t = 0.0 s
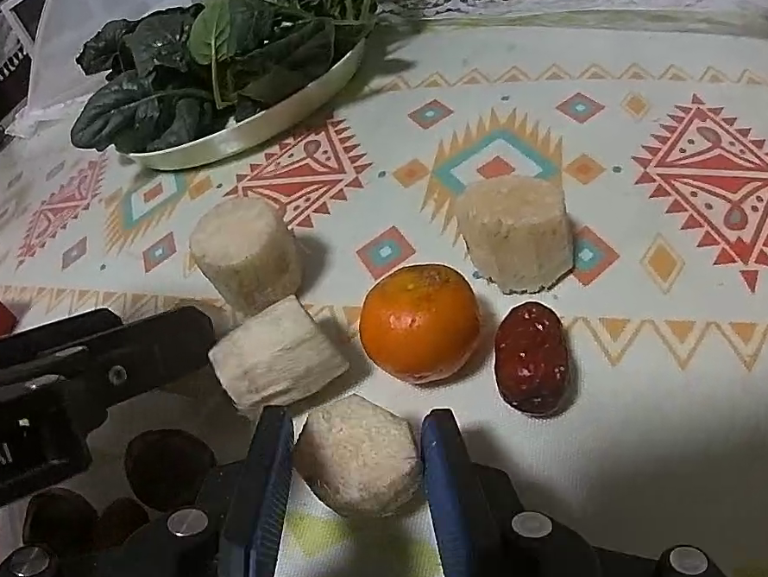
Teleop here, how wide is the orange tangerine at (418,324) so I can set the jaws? 0.034 m
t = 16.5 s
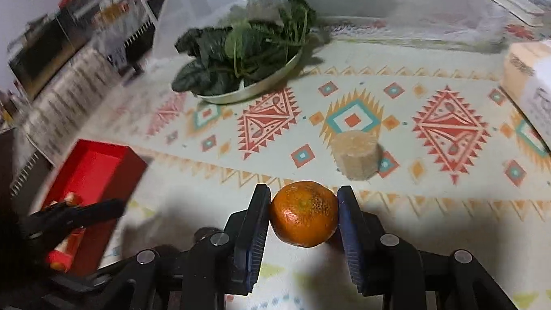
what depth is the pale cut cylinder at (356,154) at 0.172 m
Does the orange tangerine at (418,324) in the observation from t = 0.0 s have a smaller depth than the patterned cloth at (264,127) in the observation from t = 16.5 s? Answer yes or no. yes
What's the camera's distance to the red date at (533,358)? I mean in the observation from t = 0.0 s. 0.127 m
